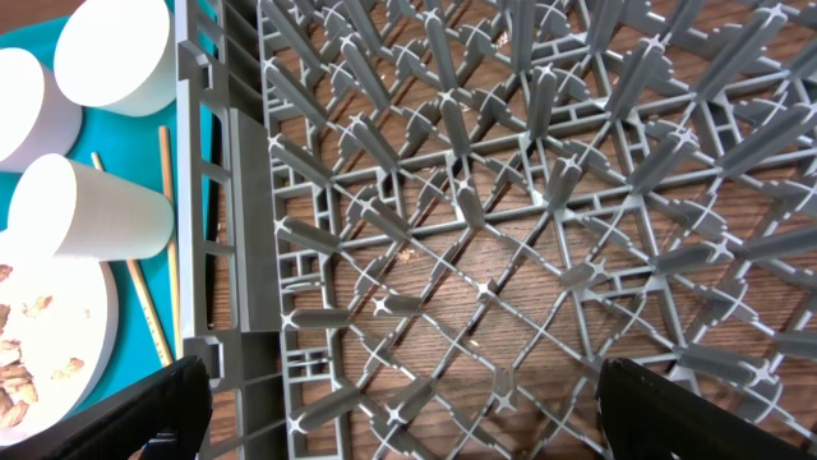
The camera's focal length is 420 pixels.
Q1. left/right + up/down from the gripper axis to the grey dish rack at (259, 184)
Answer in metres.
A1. left 0.110 m; down 0.027 m

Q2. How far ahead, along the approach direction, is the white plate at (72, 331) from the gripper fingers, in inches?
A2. 8.2 in

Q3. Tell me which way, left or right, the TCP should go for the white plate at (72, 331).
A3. left

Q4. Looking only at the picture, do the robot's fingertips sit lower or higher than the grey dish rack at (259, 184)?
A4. lower

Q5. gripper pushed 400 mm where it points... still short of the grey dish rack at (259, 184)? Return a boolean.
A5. false

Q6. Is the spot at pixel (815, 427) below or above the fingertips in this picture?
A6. below

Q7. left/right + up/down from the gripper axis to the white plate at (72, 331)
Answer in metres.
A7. left 0.287 m; down 0.155 m

